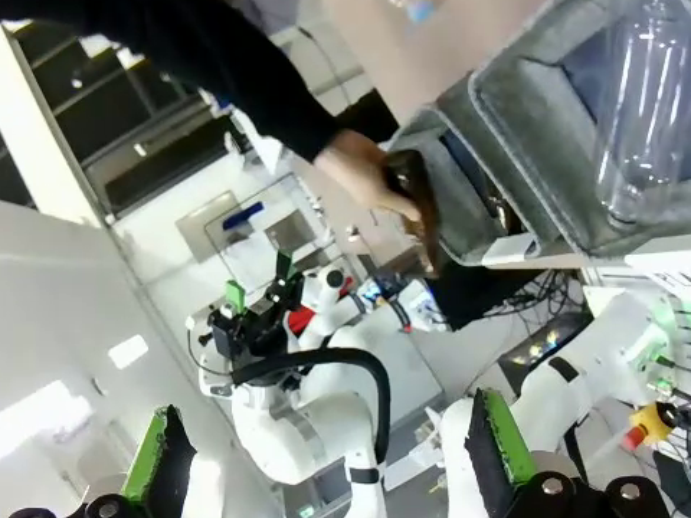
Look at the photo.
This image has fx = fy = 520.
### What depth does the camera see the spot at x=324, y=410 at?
735 mm.

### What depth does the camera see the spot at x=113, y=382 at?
3492 mm.

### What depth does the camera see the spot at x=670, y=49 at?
345 mm.

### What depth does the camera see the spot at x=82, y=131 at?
5505 mm.

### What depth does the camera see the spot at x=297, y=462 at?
703 mm.

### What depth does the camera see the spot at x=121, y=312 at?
4573 mm.

